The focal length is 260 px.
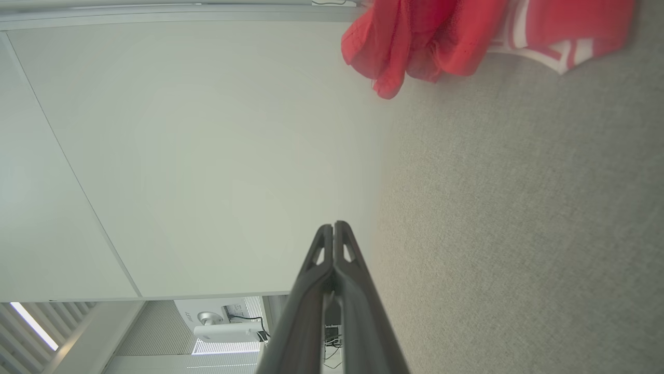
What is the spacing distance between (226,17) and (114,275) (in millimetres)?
999

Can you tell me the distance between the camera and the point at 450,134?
226 mm

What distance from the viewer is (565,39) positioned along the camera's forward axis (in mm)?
115

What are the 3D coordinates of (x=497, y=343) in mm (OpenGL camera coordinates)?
(122, -98, -184)

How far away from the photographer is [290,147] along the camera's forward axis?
2.613ft

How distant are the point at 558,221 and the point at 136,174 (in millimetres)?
990

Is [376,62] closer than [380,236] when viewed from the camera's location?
Yes

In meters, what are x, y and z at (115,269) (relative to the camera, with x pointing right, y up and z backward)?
(-0.819, -0.231, -0.949)

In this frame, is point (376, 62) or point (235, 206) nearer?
point (376, 62)

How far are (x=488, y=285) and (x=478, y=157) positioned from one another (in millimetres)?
97

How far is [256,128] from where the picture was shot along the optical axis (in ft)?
2.487

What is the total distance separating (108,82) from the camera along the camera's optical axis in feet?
2.163

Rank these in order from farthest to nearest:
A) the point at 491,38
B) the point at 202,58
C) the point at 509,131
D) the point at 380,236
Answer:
the point at 202,58 > the point at 380,236 > the point at 509,131 > the point at 491,38

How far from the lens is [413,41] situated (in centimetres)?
18.7

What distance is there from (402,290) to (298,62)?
0.632m

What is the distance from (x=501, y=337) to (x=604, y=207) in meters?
0.114

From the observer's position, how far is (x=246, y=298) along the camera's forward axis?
1.411 meters

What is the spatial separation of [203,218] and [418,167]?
825mm

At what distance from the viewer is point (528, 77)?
146 mm

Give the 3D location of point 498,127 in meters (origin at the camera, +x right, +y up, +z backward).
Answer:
(0.114, 0.056, -0.171)

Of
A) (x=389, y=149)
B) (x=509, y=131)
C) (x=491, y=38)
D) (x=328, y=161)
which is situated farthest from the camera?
(x=328, y=161)

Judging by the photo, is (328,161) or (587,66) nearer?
(587,66)

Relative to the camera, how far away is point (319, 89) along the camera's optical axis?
719mm
